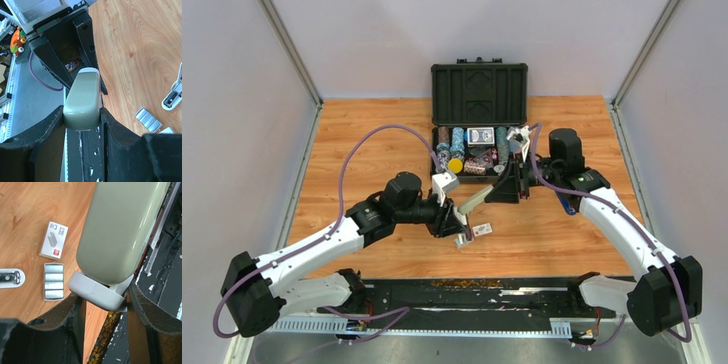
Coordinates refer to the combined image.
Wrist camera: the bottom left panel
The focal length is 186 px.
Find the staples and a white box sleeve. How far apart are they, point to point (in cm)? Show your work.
Staples: at (53, 281), depth ≈ 28.1 cm
White box sleeve: at (53, 240), depth ≈ 28.6 cm
Gap in the image plane ≈ 6.2 cm
Depth gap = 28.6 − 28.1 = 0.5 cm
Distance = √(gap in the image plane² + depth gap²) = √(6.2² + 0.5²) = 6.2 cm
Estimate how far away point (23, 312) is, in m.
0.268
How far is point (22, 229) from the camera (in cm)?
28.5
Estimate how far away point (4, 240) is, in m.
0.273
